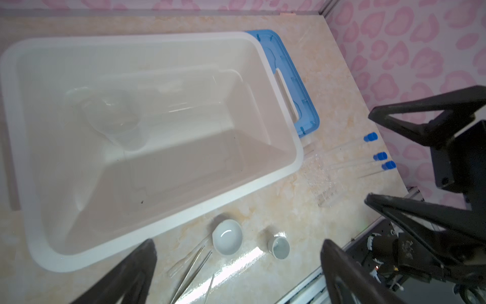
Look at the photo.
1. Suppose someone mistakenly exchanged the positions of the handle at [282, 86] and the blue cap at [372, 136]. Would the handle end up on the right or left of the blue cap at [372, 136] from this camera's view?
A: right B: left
A
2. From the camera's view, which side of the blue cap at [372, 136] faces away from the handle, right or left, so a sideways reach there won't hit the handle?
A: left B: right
B
